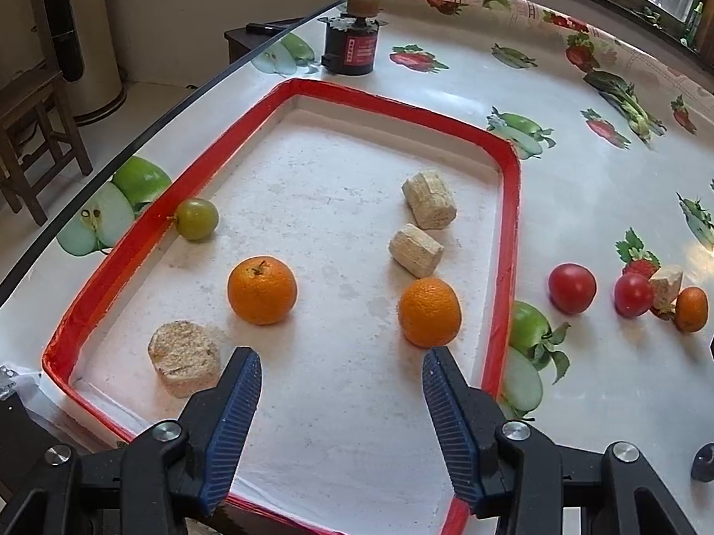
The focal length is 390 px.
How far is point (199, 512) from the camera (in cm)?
6.1
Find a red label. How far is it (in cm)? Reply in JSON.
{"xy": [358, 44], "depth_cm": 37.2}
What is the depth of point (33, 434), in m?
0.127
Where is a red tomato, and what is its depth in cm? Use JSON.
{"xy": [572, 283], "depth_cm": 21.4}
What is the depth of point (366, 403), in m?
0.180
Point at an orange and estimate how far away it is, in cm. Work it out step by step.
Pixel: (260, 283)
Opposite edges: (227, 290), (297, 290)
Size in the image = 297 - 227 = 70 px
Real size ≈ 3.5 cm
Distance from the camera = focal length · real size / size in the image = 390 · 3.5 / 70 = 19.5 cm
